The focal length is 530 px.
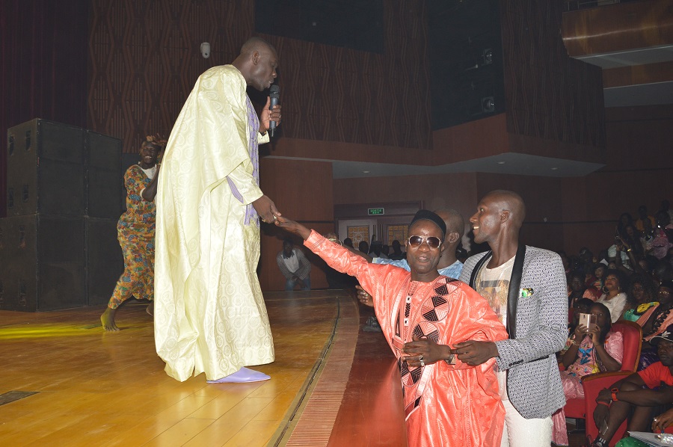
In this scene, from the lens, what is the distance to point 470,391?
1803 mm

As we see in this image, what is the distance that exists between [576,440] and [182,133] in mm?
3062

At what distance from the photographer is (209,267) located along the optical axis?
2518 millimetres

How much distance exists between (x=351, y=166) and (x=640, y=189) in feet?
23.7

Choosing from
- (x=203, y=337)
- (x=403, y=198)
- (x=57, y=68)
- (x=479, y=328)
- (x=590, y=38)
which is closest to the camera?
(x=479, y=328)

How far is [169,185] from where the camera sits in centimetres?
263

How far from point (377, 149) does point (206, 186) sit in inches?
323

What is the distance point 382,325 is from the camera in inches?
75.3

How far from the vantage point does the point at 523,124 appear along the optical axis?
32.2 feet

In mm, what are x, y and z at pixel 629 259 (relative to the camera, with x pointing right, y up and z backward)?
(4177, -507, -7605)

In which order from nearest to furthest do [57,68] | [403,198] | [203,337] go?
[203,337], [57,68], [403,198]

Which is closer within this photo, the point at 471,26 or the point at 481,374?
the point at 481,374

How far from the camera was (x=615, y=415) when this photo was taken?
300cm

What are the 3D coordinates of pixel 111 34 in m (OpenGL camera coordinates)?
(-3.61, 3.04, -8.57)

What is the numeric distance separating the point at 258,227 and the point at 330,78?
7.86 metres

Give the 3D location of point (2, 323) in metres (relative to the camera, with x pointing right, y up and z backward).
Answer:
(-3.10, -0.93, -4.95)

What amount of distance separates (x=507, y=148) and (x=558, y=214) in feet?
15.0

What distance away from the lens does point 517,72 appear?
9773 millimetres

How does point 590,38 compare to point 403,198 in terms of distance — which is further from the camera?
point 403,198

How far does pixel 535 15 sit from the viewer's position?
10078 mm

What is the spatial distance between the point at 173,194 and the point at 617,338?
9.08 ft

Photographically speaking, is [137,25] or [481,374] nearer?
[481,374]

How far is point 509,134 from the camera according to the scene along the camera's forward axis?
9.68 metres
